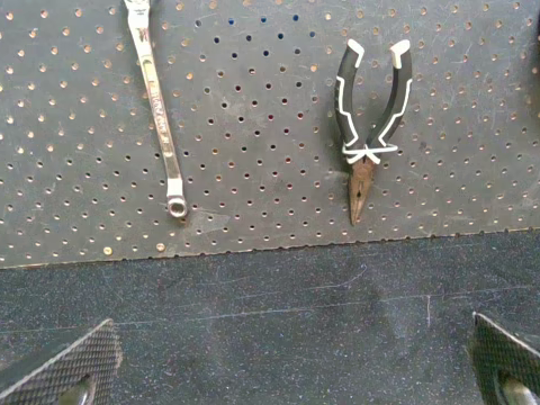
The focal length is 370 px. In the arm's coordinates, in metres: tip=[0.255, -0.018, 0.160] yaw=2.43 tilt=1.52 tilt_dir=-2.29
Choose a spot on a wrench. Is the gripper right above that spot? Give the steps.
Wrench: pixel (136, 18)
Spot straight below the gripper: below the picture
Gap right in the picture: about -0.121 m
Gap up in the picture: about 0.226 m
Picture right, in the arm's axes = (cos(yaw), sin(yaw)) = (cos(2.43), sin(2.43)) = (-0.757, 0.653)
Picture up, in the arm's axes = (-sin(yaw), cos(yaw)) = (-0.653, -0.757)
Move = gap right * picture right + gap up * picture up = -0.121 * (-0.757, 0.653) + 0.226 * (-0.653, -0.757) = (-0.056, -0.250) m
Goal = tip + move = (0.255, -0.018) + (-0.056, -0.250) = (0.199, -0.268) m
Distance to move = sqrt((-0.056)^2 + (-0.250)^2) = 0.256 m
Lined up (within 0.02 m)? 0.256 >= 0.02, so no
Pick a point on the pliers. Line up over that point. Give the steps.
Pliers: pixel (361, 147)
Spot straight below the gripper: below the picture
Gap right in the picture: about 0.054 m
Gap up in the picture: about 0.251 m
Picture right, in the arm's axes = (cos(yaw), sin(yaw)) = (cos(2.43), sin(2.43)) = (-0.757, 0.653)
Picture up, in the arm's axes = (-sin(yaw), cos(yaw)) = (-0.653, -0.757)
Move = gap right * picture right + gap up * picture up = 0.054 * (-0.757, 0.653) + 0.251 * (-0.653, -0.757) = (-0.205, -0.155) m
Goal = tip + move = (0.255, -0.018) + (-0.205, -0.155) = (0.050, -0.173) m
Distance to move = sqrt((-0.205)^2 + (-0.155)^2) = 0.257 m
Lined up before moving (within 0.02 m)? 0.257 >= 0.02, so no
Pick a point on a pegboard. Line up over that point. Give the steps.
Pegboard: pixel (521, 138)
Spot straight below the gripper: below the picture
Gap right in the picture: about 0.204 m
Gap up in the picture: about 0.270 m
Picture right, in the arm's axes = (cos(yaw), sin(yaw)) = (cos(2.43), sin(2.43)) = (-0.757, 0.653)
Picture up, in the arm's axes = (-sin(yaw), cos(yaw)) = (-0.653, -0.757)
Move = gap right * picture right + gap up * picture up = 0.204 * (-0.757, 0.653) + 0.270 * (-0.653, -0.757) = (-0.331, -0.071) m
Goal = tip + move = (0.255, -0.018) + (-0.331, -0.071) = (-0.076, -0.089) m
Distance to move = sqrt((-0.331)^2 + (-0.071)^2) = 0.339 m
Lined up before moving (within 0.02 m)? 0.339 >= 0.02, so no
